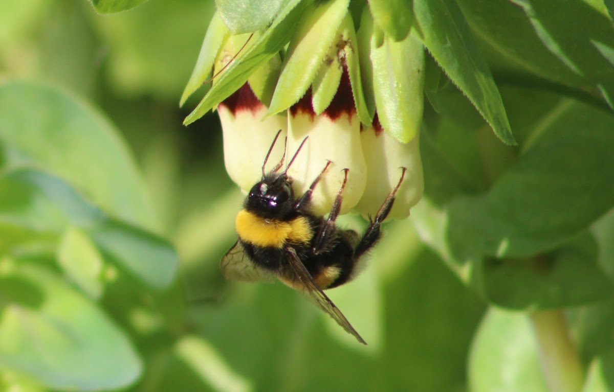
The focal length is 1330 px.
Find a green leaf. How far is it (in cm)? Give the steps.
Location: (354, 69)
Endpoints: (346, 14), (365, 124)
Span in pixels = sqrt((365 - 346)^2 + (124 - 14)^2) = 112 px
Real span ≈ 1.1 cm
Depth = focal length * real span / span in pixels = 1330 * 1.1 / 112 = 13.1 cm
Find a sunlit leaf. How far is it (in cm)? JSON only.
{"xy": [399, 86], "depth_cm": 13.0}
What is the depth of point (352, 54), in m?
0.13
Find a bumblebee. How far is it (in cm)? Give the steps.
Location: (300, 239)
Endpoints: (239, 211), (358, 269)
Span in pixels = sqrt((358 - 239)^2 + (269 - 211)^2) = 132 px
Real span ≈ 1.6 cm
Depth = focal length * real span / span in pixels = 1330 * 1.6 / 132 = 16.1 cm
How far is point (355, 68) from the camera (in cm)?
13.2
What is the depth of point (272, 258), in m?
0.16
